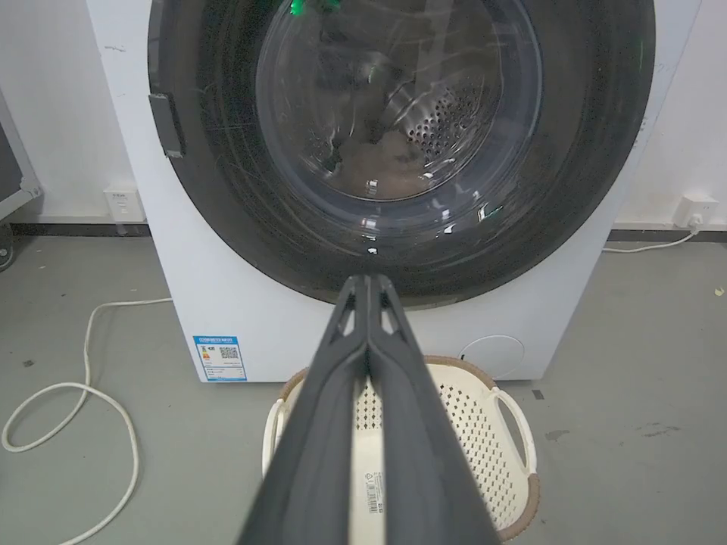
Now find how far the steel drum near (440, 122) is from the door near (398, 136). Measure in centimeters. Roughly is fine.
5

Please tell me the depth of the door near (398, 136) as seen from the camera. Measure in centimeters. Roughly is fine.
45

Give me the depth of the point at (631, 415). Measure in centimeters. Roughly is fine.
64

